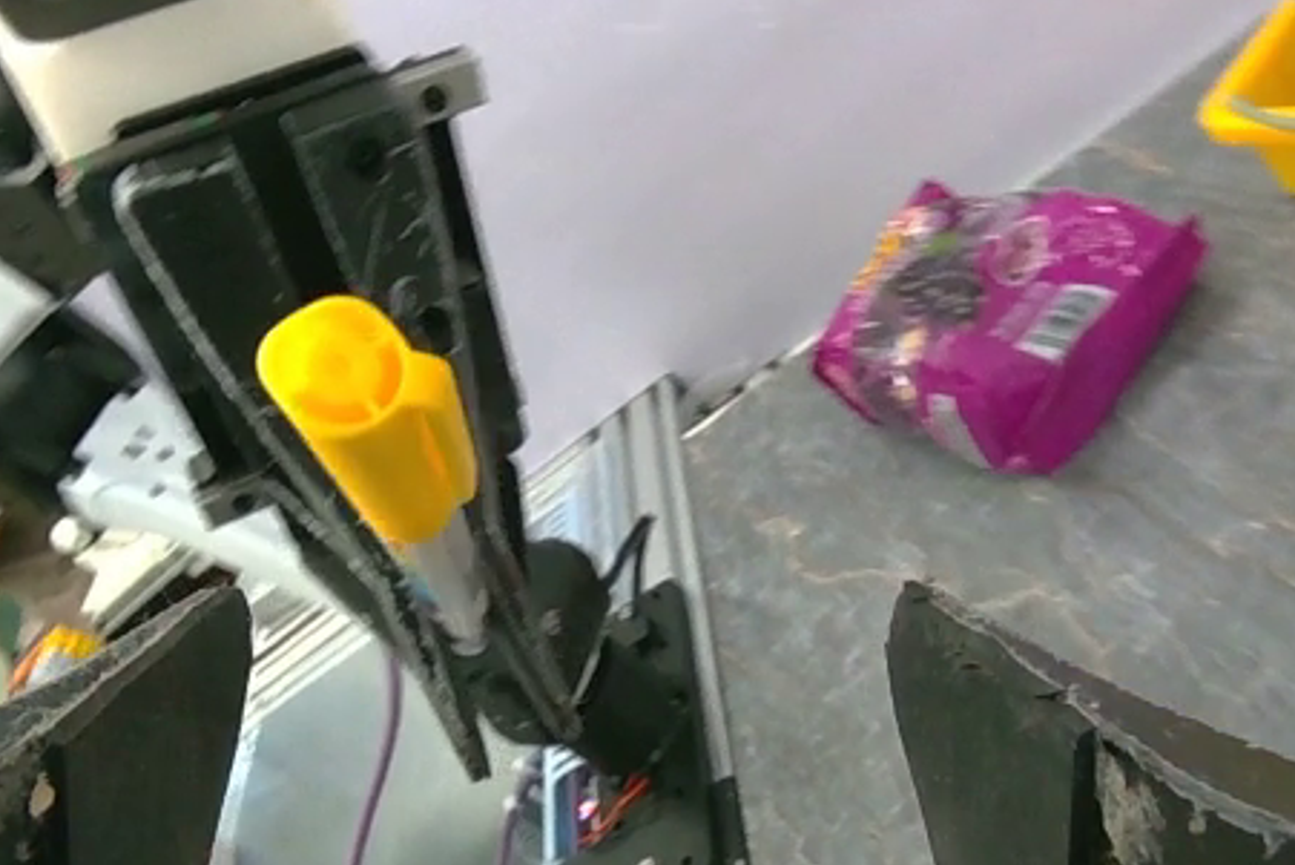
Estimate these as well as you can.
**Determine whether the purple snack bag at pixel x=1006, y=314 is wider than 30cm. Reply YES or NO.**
NO

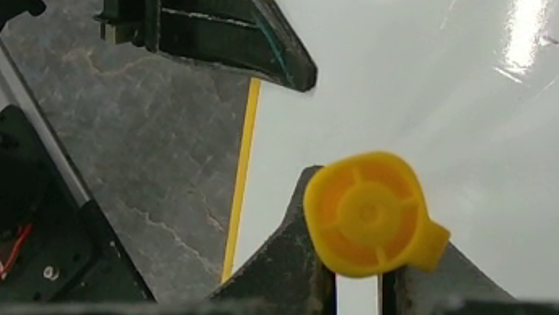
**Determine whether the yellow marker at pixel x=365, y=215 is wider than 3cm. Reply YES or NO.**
NO

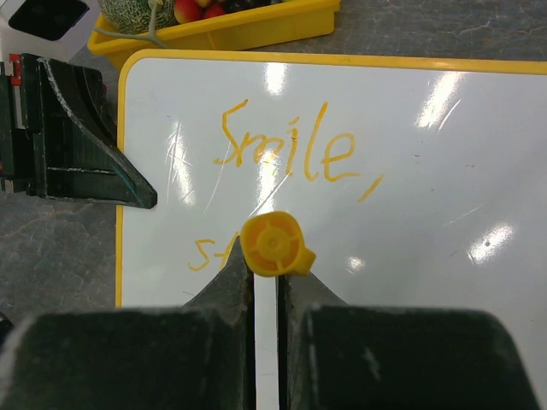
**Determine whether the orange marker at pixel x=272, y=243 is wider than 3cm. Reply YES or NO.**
NO

